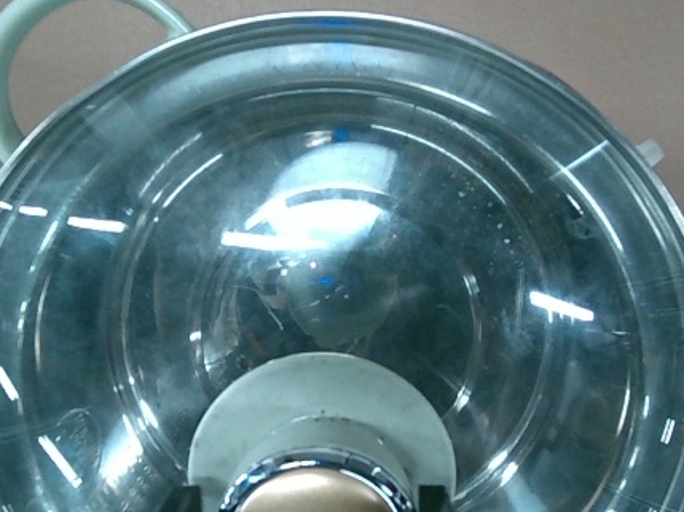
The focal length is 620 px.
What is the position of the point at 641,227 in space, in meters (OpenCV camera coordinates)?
(0.092, -0.009, 0.189)

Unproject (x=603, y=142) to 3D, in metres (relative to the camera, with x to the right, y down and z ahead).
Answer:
(0.078, -0.034, 0.184)

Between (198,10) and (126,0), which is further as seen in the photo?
(198,10)

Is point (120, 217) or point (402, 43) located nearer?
point (402, 43)

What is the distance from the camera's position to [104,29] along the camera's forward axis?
29.8 centimetres

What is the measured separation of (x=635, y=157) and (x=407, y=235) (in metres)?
0.075

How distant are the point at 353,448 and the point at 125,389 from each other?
0.111 m

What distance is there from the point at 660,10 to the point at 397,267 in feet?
0.646

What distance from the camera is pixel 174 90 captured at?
0.176 meters

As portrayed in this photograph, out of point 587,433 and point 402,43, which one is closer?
point 402,43

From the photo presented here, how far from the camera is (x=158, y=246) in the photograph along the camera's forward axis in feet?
0.701

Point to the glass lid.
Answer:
(329, 300)

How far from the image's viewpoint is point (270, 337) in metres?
0.218

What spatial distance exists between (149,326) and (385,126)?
0.352 ft

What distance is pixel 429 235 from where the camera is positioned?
0.215 meters

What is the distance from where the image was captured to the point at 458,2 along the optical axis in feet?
0.971

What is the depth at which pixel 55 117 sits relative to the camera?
173mm

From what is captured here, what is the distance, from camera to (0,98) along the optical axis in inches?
7.60
